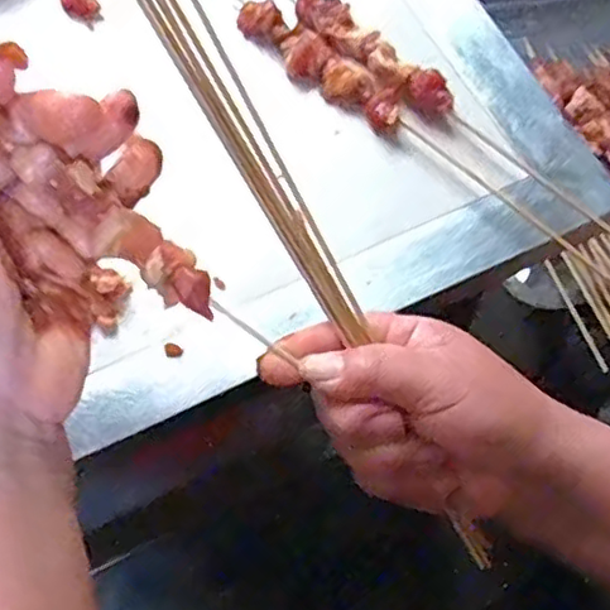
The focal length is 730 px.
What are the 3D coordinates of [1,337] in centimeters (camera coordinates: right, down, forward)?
(-9.7, 1.1, 24.0)

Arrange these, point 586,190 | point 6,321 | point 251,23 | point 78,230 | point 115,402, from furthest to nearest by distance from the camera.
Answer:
point 251,23
point 586,190
point 115,402
point 78,230
point 6,321

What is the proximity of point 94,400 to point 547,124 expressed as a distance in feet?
0.928

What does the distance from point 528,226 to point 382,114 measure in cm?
10.1

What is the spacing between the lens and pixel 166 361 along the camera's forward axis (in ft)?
1.175

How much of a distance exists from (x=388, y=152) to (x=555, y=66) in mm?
321

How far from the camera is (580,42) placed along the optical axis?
68.6 centimetres

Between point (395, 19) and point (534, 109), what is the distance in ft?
0.336

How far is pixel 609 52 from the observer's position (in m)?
0.685

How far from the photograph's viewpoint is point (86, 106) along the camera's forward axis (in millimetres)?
267

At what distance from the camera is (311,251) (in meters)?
0.314

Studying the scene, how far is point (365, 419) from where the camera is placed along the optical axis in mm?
300

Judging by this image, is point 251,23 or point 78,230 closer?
point 78,230

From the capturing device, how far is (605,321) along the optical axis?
52.9 centimetres

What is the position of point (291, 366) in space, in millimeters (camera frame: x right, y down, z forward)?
(-6, 26, 304)

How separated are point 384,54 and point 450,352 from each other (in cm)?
19.4

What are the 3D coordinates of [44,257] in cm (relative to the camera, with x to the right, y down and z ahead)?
(-9.6, -1.7, 28.0)

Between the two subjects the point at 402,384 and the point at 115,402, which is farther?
the point at 115,402

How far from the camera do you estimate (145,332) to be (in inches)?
14.32

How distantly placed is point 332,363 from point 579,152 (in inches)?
7.96

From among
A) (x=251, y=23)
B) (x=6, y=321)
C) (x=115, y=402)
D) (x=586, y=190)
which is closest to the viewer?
(x=6, y=321)

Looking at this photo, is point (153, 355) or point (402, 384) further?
point (153, 355)

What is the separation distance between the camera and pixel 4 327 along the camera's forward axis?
0.791 ft
